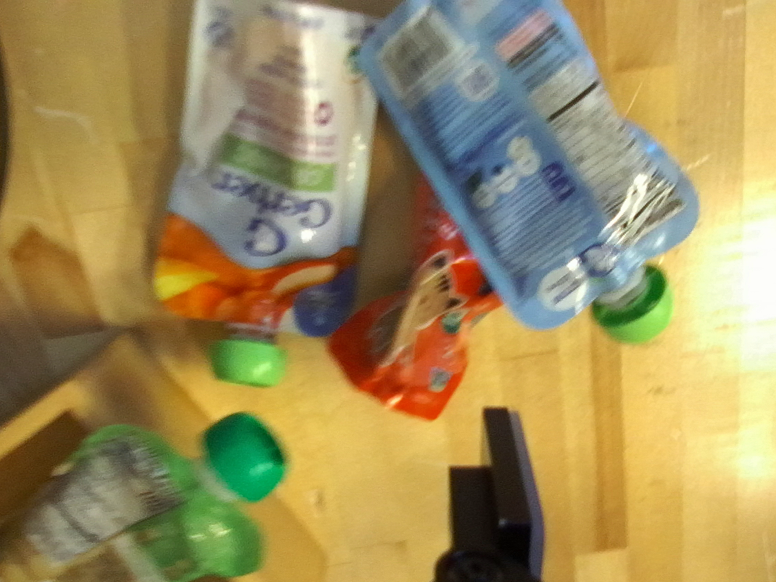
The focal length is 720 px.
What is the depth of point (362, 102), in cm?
27.3
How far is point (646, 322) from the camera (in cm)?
28.3
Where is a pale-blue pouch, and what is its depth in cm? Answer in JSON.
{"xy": [566, 192], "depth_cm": 26.3}
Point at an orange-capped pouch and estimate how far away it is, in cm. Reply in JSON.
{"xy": [401, 341], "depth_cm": 27.5}
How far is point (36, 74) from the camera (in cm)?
27.5
